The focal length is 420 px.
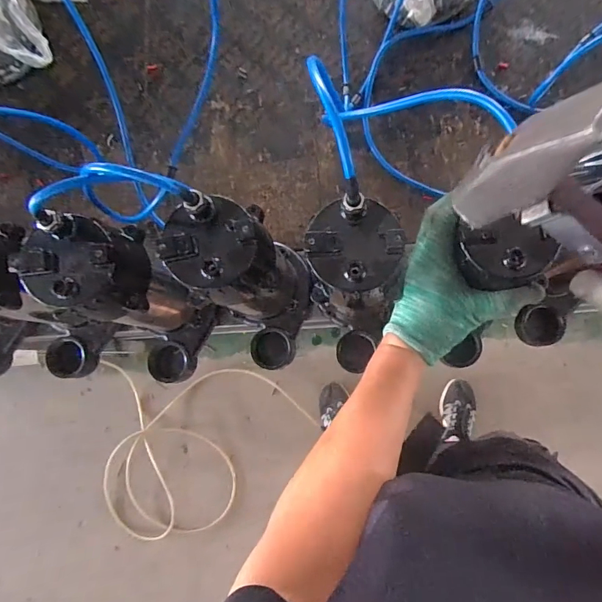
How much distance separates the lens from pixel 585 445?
128.7cm

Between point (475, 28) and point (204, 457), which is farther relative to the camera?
point (204, 457)

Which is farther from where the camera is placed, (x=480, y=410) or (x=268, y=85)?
(x=480, y=410)

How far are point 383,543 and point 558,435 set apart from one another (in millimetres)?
1374

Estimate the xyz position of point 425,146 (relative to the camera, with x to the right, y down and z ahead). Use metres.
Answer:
(0.182, -0.221, 0.602)

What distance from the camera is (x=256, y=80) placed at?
665 mm

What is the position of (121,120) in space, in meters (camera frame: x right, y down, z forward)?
(-0.244, -0.248, 0.628)

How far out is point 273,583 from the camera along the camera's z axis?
28.6 cm

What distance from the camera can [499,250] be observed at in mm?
339

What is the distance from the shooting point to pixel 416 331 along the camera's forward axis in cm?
37.8

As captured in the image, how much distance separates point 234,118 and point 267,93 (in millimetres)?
62

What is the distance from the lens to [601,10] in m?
0.599

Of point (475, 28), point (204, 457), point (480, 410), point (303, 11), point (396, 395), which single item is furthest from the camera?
point (204, 457)

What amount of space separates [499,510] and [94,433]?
1.602 m

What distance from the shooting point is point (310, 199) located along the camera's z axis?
2.028ft

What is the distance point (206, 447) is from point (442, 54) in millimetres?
1455

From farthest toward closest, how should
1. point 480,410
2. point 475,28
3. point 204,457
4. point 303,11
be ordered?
point 204,457, point 480,410, point 303,11, point 475,28

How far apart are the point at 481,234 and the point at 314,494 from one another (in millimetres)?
248

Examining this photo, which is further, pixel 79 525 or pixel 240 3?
pixel 79 525

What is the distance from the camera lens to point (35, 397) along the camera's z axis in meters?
1.471

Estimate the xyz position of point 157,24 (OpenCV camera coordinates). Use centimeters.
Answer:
(-21.6, -42.5, 70.3)

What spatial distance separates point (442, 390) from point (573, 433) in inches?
17.98

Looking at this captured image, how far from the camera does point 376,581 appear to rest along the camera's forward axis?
0.708 ft
